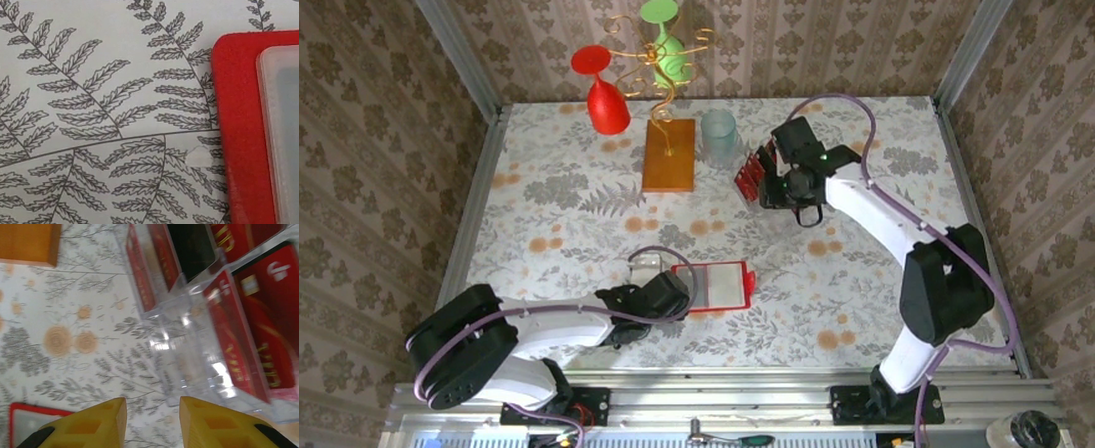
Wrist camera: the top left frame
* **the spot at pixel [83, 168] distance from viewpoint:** 4.0 in
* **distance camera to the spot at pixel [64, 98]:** 4.2 in
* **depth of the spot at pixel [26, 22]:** 4.4 in
